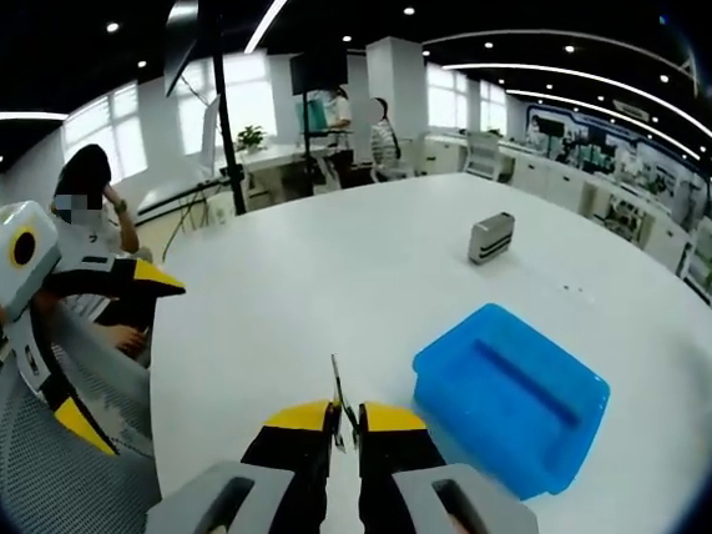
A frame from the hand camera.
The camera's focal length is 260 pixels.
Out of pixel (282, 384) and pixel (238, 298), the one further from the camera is pixel (238, 298).
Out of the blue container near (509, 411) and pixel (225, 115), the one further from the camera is pixel (225, 115).
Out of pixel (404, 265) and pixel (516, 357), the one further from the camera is pixel (404, 265).
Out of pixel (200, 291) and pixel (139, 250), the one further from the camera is pixel (139, 250).
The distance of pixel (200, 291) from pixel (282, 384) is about 23.5 cm.
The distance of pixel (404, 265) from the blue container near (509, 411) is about 27.2 cm.
